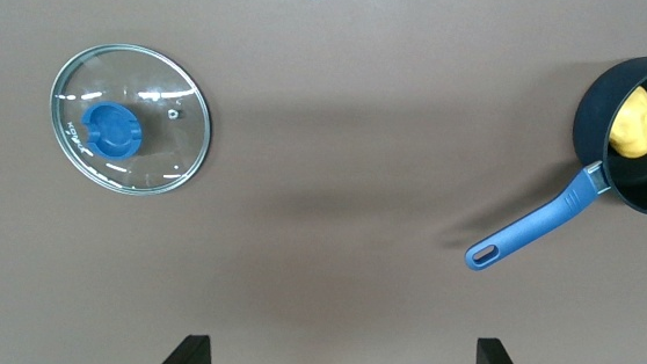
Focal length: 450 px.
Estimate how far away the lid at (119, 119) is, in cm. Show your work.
True size ≈ 17.2 cm
Endpoints: (52, 119), (209, 119)
Size in pixels = 209 − 52 = 157 px
Depth = focal length × true size / size in pixels = 450 × 17.2 / 157 = 49.3 cm
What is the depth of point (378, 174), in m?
0.541
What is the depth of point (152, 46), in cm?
48.1
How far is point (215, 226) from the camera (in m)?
0.550
